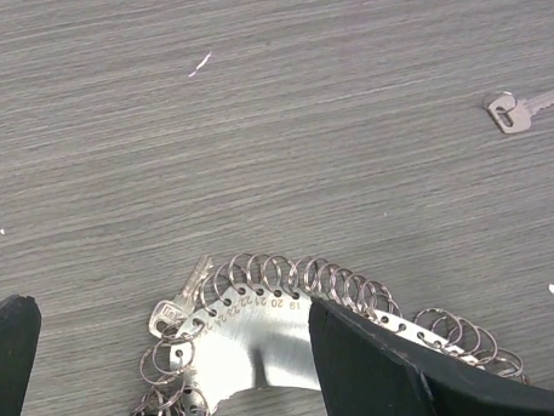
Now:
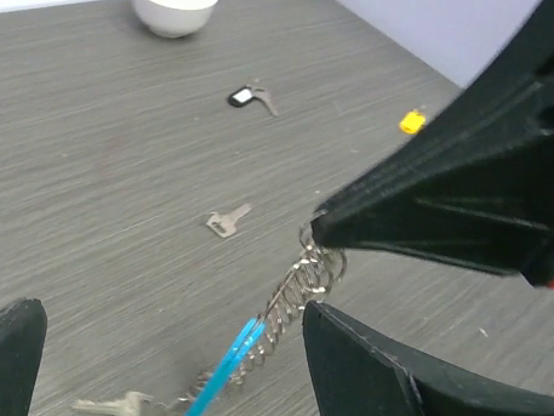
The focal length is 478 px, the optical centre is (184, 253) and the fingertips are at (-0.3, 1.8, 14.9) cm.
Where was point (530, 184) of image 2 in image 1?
out of view
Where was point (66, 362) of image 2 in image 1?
[251, 246]
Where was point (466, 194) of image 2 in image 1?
out of view
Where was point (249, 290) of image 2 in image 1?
[519, 220]
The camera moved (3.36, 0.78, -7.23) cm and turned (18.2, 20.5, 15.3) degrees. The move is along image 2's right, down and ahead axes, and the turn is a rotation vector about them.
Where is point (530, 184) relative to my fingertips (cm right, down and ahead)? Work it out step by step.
Same point in image 1: out of view, so can't triangulate
Depth by eye: about 16.3 cm
Right of the camera: about 12.0 cm
Down from the camera: about -2.4 cm
Offset = (right, down, depth) - fingertips = (12.0, -2.4, 16.3) - (-0.3, 1.8, 14.9) = (12.3, -4.2, 1.4) cm
Between the fingers? no
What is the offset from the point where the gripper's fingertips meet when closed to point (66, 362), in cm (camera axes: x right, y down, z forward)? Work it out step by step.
Same point in image 1: (251, 246)
Lens distortion: small
Corrected for the turn = (251, 246) rotated by (-18.2, -20.5, -15.3) degrees = (95, 408)
Shift in y = 408 - 362 = 46 px
Pixels from centre = 408 - 253 = 155 px
Depth = (focal length * move down - pixels from centre * move ahead) / shift = (478 * 0.78 - 155 * (-7.23)) / 46 = (372.84 - (-1120.65)) / 46 = 1493.49 / 46 = 32.5 cm
Right of the camera = (x - centre x) * depth / focal length = (66 - 184) * 32.5 / 478 = -8.0 cm
Down from the camera = (y - centre y) * depth / focal length = (362 - 253) * 32.5 / 478 = 7.4 cm
Offset = (right, down, depth) - fingertips = (-8.0, 7.4, 32.5) - (-0.3, 1.8, 14.9) = (-7.7, 5.6, 17.6) cm
Between the fingers? no
